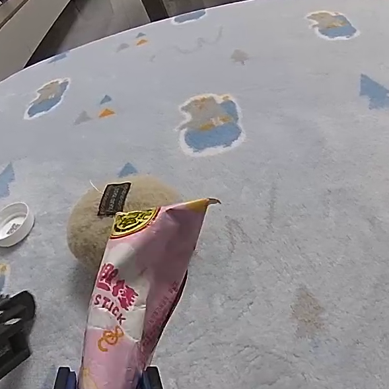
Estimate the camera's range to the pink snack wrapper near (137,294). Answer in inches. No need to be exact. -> 5 in
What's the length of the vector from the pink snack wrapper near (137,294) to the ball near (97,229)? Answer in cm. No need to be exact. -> 11 cm
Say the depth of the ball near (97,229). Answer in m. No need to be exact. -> 0.22 m
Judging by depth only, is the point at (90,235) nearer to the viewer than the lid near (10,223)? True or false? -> true
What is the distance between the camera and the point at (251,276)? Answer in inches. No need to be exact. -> 9 in
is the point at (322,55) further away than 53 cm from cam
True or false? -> false
